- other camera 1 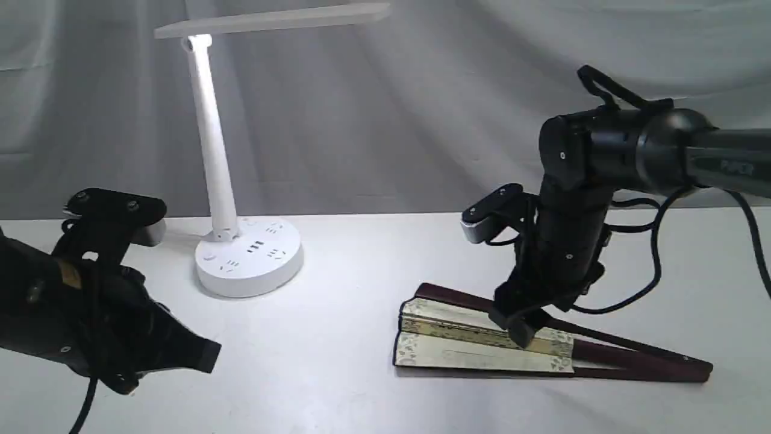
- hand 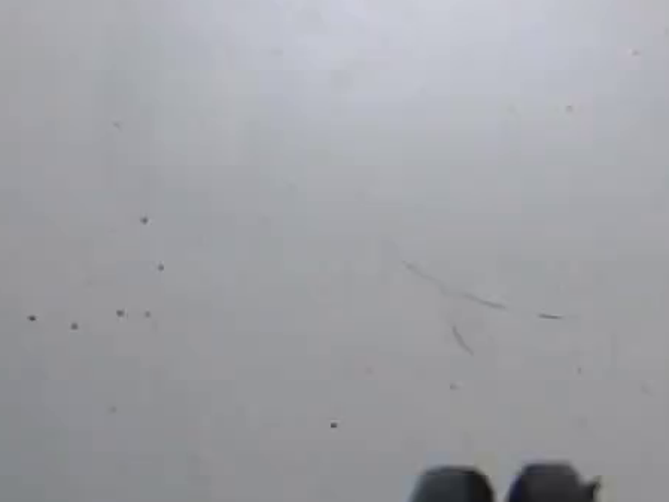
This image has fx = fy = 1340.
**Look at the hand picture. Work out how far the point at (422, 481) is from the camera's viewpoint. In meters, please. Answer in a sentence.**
Relative to the camera, the point at (422, 481) sits at a depth of 0.253 meters.

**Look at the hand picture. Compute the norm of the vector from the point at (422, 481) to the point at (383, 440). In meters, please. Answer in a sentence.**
The segment joining the point at (422, 481) and the point at (383, 440) has a length of 0.012 meters.

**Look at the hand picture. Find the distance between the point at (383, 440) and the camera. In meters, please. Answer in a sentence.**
The distance from the camera to the point at (383, 440) is 0.259 meters.

